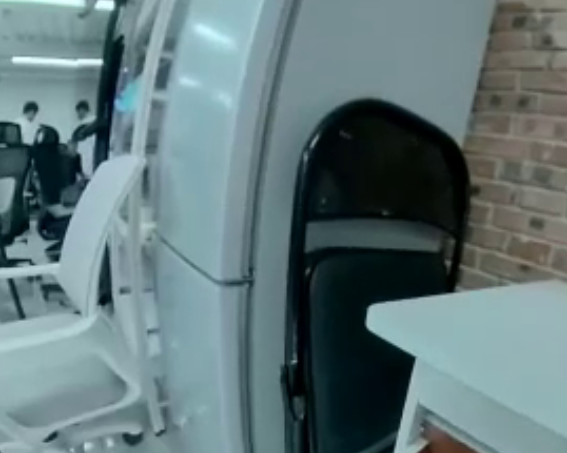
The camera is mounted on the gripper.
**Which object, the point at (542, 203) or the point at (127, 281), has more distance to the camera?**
The point at (127, 281).

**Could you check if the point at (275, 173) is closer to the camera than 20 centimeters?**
No.

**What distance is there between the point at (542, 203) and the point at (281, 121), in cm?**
57.6 centimeters.

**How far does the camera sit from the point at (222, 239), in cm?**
45.3 centimeters.

